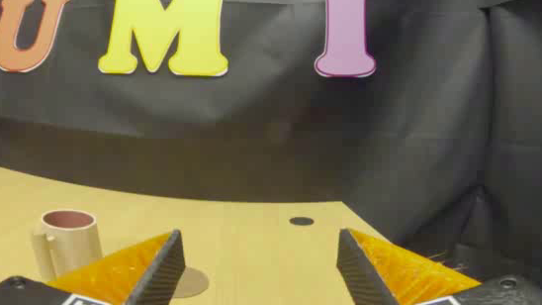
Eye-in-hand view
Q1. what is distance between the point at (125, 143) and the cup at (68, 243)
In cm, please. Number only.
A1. 49.8

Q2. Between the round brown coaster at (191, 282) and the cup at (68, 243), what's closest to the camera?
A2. cup

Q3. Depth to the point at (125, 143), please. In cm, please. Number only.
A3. 77.3

